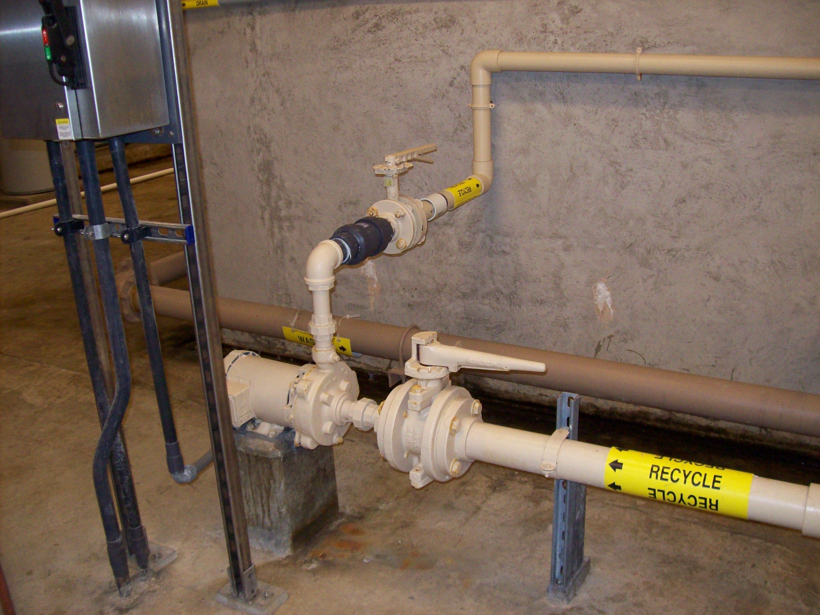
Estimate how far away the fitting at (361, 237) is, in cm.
217.9
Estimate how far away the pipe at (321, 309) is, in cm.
207.9
